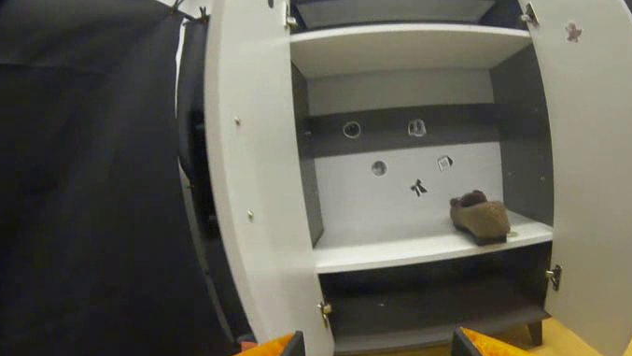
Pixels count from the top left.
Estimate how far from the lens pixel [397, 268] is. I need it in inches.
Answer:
27.8
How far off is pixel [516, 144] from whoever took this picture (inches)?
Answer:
22.0
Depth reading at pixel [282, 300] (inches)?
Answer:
11.8
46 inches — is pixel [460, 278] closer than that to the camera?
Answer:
yes
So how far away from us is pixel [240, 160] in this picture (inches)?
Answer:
10.1
